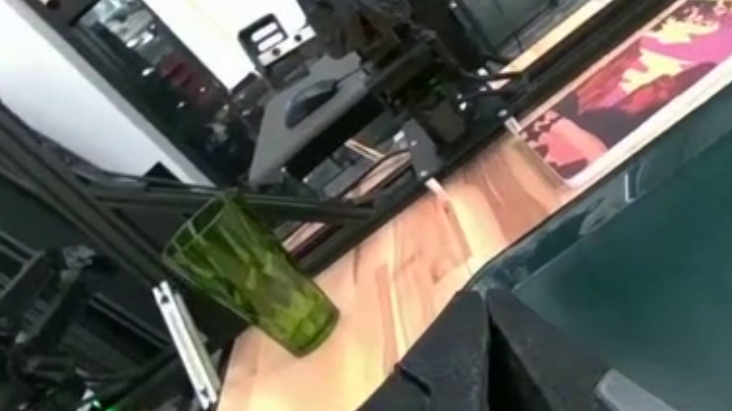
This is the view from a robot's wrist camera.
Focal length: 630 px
From one end to the other, the green tumbler cup is roughly 6.5 inches.
Measured across, the green tumbler cup comes to 2.9 inches.
In camera coordinates, the green tumbler cup has a depth of 21.6 inches.
